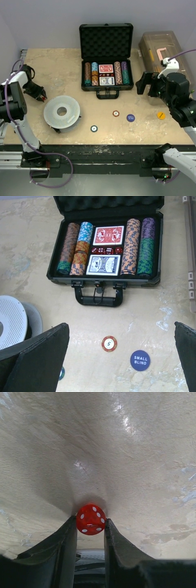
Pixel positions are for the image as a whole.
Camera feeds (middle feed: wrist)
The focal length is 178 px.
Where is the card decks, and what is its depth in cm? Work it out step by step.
Pixel: (108, 234)
Edge pixels: (94, 236), (123, 235)
Apparent size = sqrt((123 - 94)^2 + (236 - 235)^2) = 29 px
Real size: about 9.0 cm
Depth = focal length * real size / apparent size = 178 * 9.0 / 29 = 55.2 cm
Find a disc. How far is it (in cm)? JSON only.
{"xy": [12, 314], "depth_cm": 47.1}
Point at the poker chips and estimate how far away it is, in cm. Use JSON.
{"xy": [130, 234], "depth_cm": 49.4}
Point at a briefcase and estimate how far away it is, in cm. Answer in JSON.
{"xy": [104, 281], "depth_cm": 46.8}
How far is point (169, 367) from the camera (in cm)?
40.9
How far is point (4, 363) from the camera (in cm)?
6.6
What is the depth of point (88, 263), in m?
0.520
